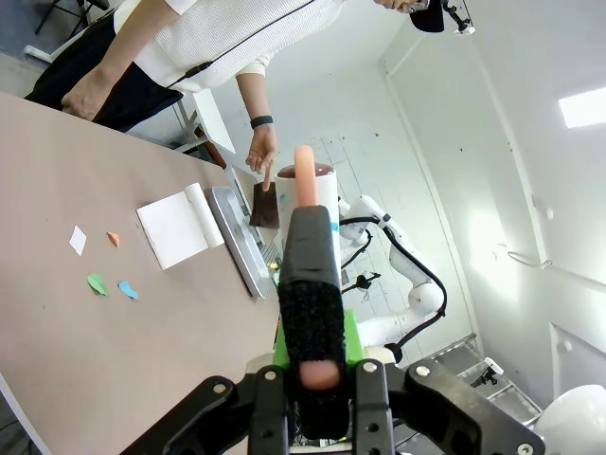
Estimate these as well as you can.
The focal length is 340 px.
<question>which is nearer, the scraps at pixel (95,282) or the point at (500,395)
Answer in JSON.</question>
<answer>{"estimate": "scraps at pixel (95,282)"}</answer>
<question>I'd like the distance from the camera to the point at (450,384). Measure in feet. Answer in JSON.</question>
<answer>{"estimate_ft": 0.3}</answer>
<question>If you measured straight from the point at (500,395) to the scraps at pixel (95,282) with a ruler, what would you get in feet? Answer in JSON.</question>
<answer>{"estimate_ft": 13.6}</answer>
